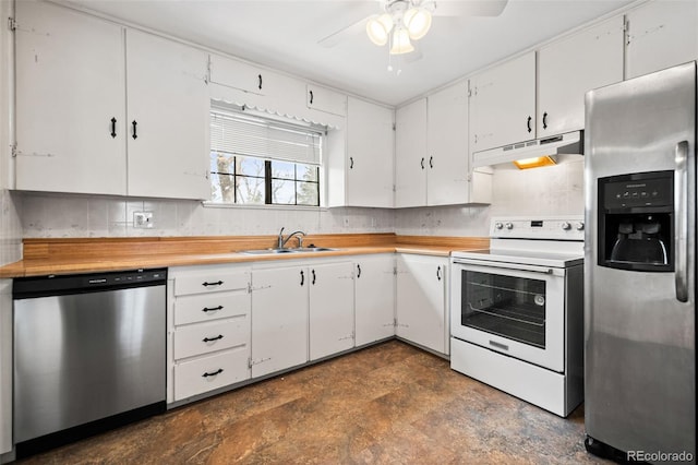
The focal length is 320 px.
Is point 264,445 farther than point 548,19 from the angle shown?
No

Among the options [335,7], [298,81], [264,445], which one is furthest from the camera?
[298,81]

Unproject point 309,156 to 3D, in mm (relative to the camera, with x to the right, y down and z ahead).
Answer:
(-424, -807, 3422)

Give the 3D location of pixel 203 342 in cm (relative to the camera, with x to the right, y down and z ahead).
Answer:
(-96, 72, 212)

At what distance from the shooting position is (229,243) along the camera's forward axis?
9.26 feet

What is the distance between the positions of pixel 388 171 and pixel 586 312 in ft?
7.93

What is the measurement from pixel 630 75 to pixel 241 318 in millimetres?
3009

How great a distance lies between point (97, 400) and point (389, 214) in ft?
10.4

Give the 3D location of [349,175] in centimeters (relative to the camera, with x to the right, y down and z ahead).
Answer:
(1, -60, 337)

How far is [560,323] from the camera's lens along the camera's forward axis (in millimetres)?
1955

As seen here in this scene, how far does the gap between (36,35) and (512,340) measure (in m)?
3.54

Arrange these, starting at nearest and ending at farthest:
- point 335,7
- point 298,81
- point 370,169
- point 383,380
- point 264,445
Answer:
point 264,445 < point 335,7 < point 383,380 < point 298,81 < point 370,169

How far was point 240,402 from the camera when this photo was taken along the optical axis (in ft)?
7.00

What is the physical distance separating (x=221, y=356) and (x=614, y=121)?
2.65 meters

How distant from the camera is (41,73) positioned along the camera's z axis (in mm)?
1920

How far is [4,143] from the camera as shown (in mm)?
1766

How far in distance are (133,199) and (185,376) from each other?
136 centimetres

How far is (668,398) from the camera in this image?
4.69ft

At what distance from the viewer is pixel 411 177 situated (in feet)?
11.5

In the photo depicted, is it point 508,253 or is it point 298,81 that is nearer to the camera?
point 508,253

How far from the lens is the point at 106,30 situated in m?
2.10

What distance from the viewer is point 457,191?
3037 mm

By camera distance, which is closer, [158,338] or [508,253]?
[158,338]
